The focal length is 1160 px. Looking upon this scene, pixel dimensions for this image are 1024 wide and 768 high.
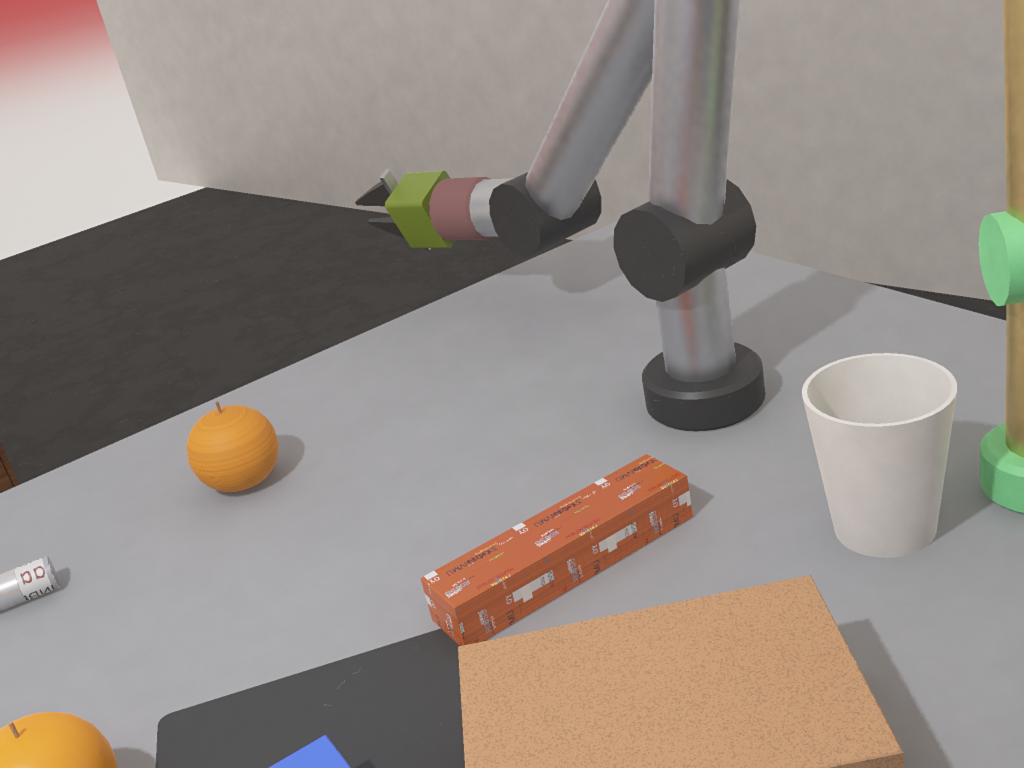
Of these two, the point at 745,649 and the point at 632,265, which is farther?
the point at 632,265

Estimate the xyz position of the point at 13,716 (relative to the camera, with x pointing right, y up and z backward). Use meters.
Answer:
(-0.324, -0.216, -0.751)

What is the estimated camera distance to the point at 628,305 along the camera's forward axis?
113.3 cm

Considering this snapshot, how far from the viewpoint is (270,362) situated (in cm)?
322.8

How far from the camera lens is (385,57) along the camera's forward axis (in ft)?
12.553

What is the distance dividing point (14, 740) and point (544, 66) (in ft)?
9.813

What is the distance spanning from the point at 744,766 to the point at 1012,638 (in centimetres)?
21.8

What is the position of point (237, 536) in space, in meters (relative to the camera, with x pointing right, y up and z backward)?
(-0.212, -0.118, -0.893)

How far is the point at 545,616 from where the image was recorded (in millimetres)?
739

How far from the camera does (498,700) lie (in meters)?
0.586

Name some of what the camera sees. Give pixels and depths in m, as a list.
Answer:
- cup [885, 459]: 0.681 m

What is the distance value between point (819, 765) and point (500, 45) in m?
3.170

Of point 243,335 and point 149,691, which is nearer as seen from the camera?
point 149,691

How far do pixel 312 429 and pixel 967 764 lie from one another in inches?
24.58

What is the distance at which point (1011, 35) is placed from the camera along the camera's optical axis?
62.8 centimetres

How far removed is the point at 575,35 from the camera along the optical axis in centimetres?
323.7

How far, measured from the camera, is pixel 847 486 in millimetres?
706

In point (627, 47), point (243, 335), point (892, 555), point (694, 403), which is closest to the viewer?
point (892, 555)
